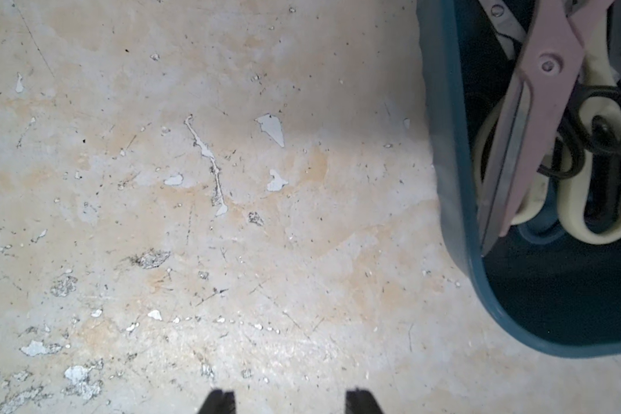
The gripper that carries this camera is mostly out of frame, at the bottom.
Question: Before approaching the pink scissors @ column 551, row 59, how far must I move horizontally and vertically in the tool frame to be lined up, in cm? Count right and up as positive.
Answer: 12.3, 5.8

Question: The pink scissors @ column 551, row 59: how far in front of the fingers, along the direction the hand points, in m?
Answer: 0.126

